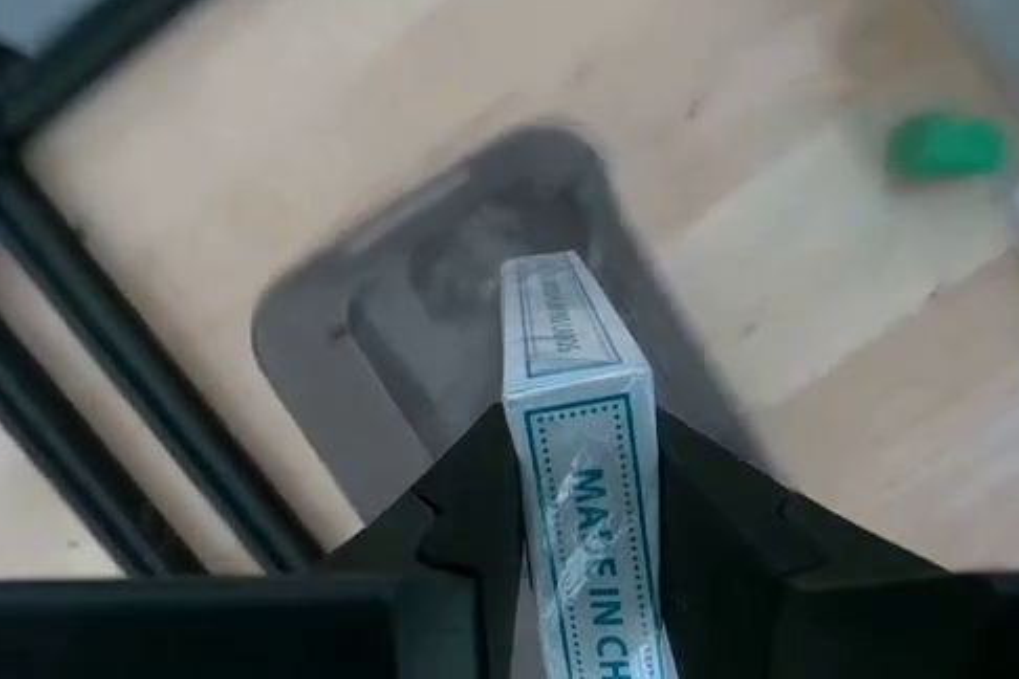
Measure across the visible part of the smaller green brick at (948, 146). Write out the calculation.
True span ≈ 2.7 cm
Opposite edges: (948, 114), (948, 179)
Span in the image = 179 - 114 = 65 px
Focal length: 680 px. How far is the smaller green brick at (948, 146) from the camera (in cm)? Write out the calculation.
Depth = focal length * true span / span in the image = 680 * 2.7 / 65 = 28.2 cm
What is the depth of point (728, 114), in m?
0.293
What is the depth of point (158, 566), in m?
0.314
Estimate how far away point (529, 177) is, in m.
0.299
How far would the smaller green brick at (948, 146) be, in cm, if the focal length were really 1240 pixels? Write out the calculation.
Depth = focal length * true span / span in the image = 1240 * 2.7 / 65 = 51.5 cm
